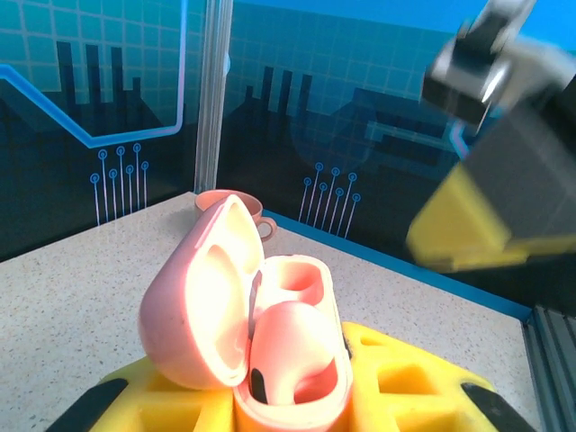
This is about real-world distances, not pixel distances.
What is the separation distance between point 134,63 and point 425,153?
0.53m

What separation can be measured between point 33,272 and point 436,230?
1.775ft

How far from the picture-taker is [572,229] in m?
0.12

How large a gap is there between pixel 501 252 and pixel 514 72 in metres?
0.11

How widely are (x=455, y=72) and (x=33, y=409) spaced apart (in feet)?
1.43

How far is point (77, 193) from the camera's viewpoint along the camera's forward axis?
0.58 metres

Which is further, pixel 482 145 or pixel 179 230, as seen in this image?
pixel 179 230

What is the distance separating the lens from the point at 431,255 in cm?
15.4

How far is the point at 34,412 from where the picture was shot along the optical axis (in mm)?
318

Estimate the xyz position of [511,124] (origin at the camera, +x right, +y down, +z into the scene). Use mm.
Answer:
(90, -36, 139)

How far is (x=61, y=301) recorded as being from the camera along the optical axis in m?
0.45

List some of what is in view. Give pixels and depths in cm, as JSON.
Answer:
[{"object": "salmon-pink charging case", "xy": [226, 307], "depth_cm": 7.1}]

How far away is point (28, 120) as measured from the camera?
1.562 ft

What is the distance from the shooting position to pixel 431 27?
22.42 inches

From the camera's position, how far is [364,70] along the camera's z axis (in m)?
0.63

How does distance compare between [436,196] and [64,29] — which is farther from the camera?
[64,29]

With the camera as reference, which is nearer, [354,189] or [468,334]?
[468,334]

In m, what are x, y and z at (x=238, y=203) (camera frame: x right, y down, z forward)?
(-0.013, -0.003, 0.096)
